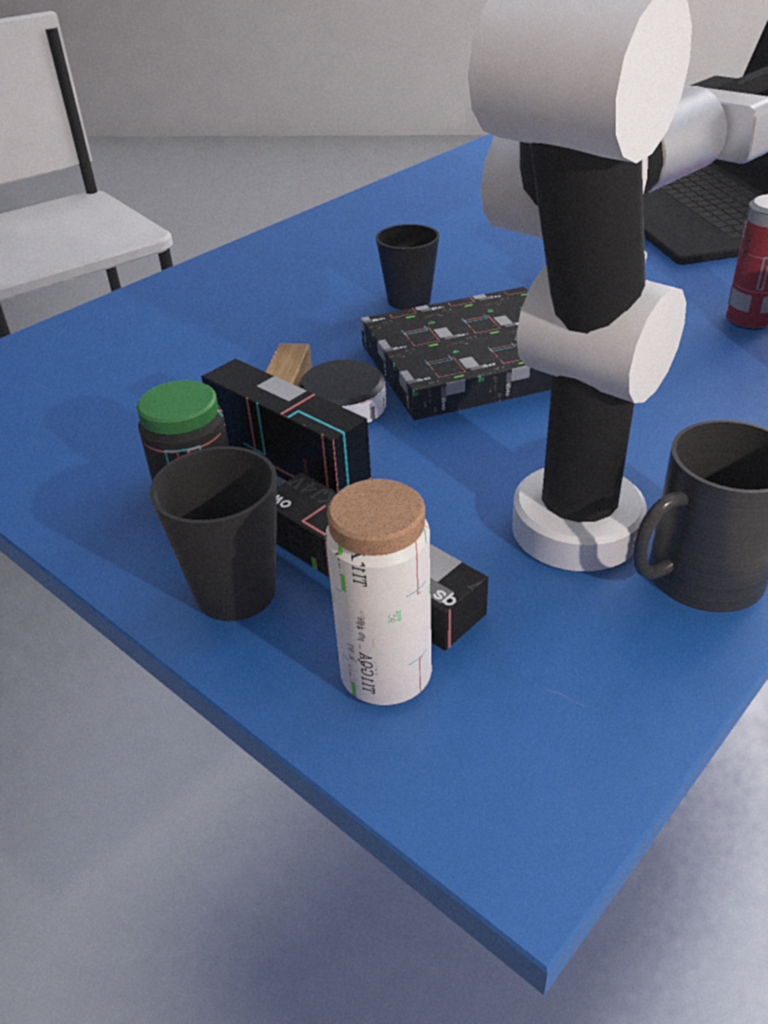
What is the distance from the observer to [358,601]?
533 mm

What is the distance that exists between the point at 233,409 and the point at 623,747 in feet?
1.41

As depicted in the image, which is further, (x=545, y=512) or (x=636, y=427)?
(x=636, y=427)

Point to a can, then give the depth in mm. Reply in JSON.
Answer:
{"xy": [348, 386], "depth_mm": 855}

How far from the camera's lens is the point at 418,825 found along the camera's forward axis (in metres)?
0.53

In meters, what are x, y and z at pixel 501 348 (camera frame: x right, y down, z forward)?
(0.120, -0.167, 0.901)

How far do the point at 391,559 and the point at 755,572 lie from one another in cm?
28.5

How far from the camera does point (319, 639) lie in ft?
2.12

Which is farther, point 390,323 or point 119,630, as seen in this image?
point 390,323

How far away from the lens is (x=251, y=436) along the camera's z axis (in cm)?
78.1

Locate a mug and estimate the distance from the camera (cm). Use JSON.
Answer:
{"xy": [710, 519], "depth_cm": 60.3}

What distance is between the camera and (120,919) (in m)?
1.22

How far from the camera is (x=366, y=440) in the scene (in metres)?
0.73

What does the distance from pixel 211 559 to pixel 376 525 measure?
0.16 m

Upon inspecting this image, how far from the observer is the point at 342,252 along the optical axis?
3.925ft

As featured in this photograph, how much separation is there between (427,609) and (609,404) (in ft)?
0.64

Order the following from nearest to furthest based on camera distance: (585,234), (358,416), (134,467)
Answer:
(585,234)
(358,416)
(134,467)

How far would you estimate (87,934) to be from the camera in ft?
3.95

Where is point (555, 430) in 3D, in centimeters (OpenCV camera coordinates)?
(12.6, -6.0, 64.9)
